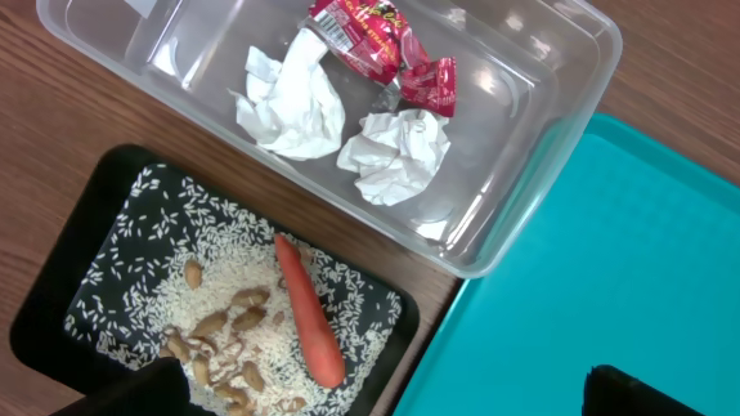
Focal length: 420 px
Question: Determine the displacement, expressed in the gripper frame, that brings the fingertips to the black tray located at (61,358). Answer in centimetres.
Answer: 27.1 left / 17.3 down / 19.1 forward

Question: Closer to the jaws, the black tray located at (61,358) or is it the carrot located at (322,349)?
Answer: carrot

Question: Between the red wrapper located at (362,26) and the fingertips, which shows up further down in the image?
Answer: the fingertips

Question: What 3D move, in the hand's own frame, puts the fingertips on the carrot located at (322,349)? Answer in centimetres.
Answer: 5.1 left / 15.4 down / 18.4 forward

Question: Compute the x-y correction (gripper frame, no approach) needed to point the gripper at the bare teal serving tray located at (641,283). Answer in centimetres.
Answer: 22.5 right / 13.0 down

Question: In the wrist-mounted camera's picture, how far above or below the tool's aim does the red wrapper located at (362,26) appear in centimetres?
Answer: 7.4 up

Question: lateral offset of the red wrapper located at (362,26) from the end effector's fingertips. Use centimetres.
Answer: 2.0 left

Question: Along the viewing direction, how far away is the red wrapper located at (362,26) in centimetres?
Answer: 31.7

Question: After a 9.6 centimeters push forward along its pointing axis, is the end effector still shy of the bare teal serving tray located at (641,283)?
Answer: yep

